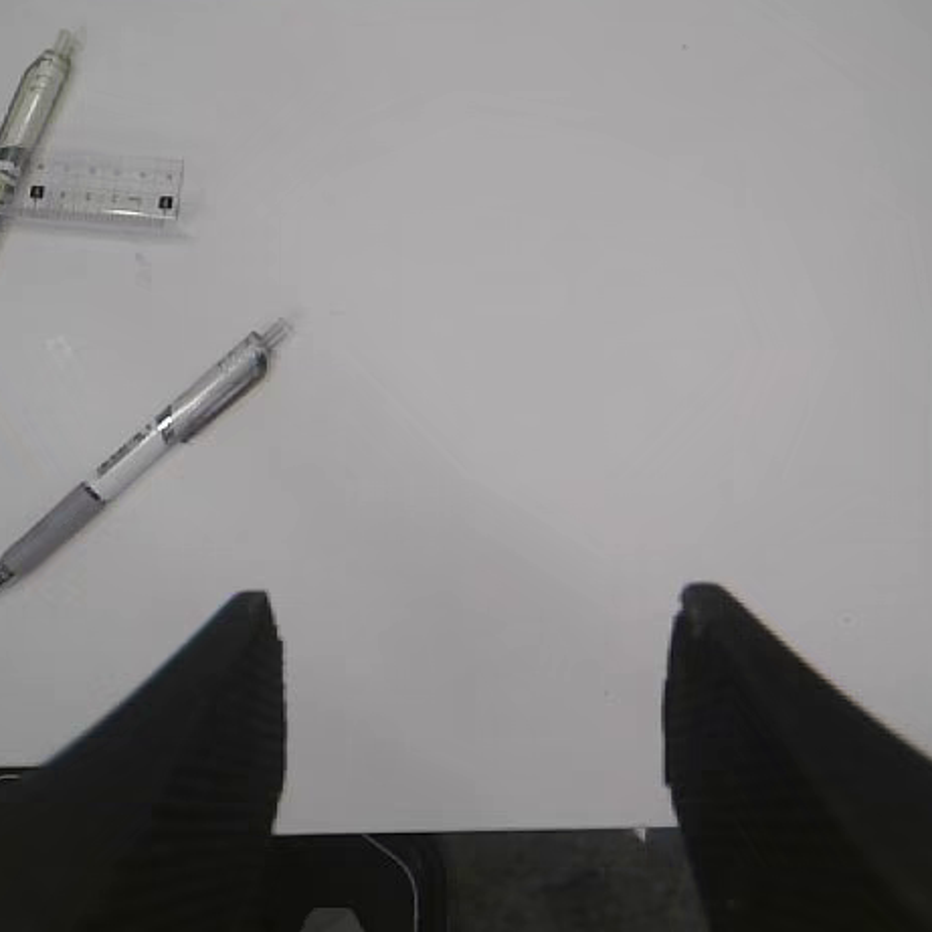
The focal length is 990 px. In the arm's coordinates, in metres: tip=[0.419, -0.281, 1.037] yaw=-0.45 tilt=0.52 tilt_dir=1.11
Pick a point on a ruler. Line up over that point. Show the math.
Ruler: at (94, 182)
Going straight down, the gripper lands at: (452, 538)
Offset right in the picture ≈ -0.141 m
Offset up in the picture ≈ 0.140 m
Picture right, in the arm's axes = (cos(yaw), sin(yaw)) = (cos(-0.45), sin(-0.45)) = (0.900, -0.435)
Picture up, in the arm's axes = (-sin(yaw), cos(yaw)) = (0.435, 0.900)
Move = offset right × picture right + offset up × picture up = -0.141 × (0.900, -0.435) + 0.140 × (0.435, 0.900) = (-0.066, 0.187) m
Target = tip + move = (0.419, -0.281) + (-0.066, 0.187) = (0.353, -0.094) m
Length of the move = √((-0.066)² + 0.187²) = 0.198 m
Lined up to begin with (within 0.02 m)? 0.198 ≥ 0.02, so no
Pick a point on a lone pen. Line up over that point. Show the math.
Lone pen: at (134, 457)
Going straight down, the gripper lands at: (452, 538)
Offset right in the picture ≈ -0.119 m
Offset up in the picture ≈ 0.032 m
Picture right, in the arm's axes = (cos(yaw), sin(yaw)) = (cos(-0.45), sin(-0.45)) = (0.900, -0.435)
Picture up, in the arm's axes = (-sin(yaw), cos(yaw)) = (0.435, 0.900)
Move = offset right × picture right + offset up × picture up = -0.119 × (0.900, -0.435) + 0.032 × (0.435, 0.900) = (-0.093, 0.081) m
Target = tip + move = (0.419, -0.281) + (-0.093, 0.081) = (0.326, -0.200) m
Length of the move = √((-0.093)² + 0.081²) = 0.123 m
Lined up to begin with (within 0.02 m)? 0.123 ≥ 0.02, so no
